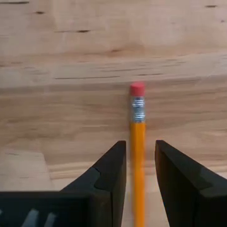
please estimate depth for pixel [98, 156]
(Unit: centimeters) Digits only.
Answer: 12.3
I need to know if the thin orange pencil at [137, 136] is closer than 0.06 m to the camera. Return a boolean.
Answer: false
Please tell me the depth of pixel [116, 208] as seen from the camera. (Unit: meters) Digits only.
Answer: 0.068
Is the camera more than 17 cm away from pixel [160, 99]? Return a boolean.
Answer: false
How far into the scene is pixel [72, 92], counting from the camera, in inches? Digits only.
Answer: 4.1
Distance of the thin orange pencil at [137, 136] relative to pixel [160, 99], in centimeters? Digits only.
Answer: 2.4
